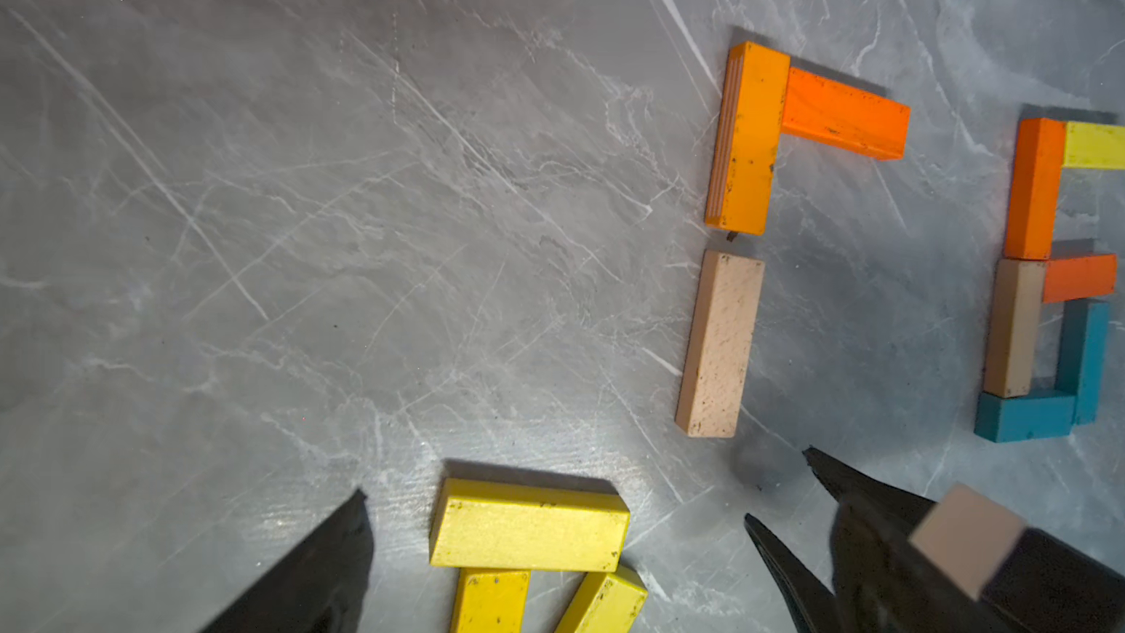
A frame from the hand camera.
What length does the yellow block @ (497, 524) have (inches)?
3.5 inches.
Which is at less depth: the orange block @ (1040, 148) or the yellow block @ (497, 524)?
The yellow block.
